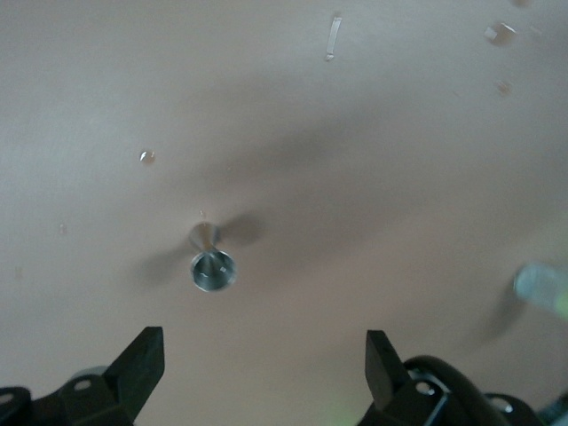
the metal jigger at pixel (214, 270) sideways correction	left 68 millimetres
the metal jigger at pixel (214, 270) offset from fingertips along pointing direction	207 millimetres
